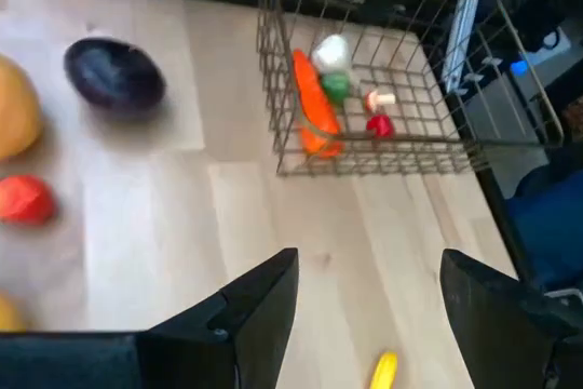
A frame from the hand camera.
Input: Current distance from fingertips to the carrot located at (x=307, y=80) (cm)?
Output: 30.2 centimetres
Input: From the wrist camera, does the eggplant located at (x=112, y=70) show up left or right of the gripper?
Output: Left
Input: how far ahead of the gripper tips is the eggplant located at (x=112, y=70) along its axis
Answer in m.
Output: 0.180 metres
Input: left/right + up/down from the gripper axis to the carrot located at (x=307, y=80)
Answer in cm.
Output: Left: 4.6 centimetres, then up: 4.6 centimetres
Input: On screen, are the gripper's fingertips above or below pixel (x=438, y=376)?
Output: Above
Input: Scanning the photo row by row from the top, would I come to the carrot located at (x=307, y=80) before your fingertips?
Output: Yes
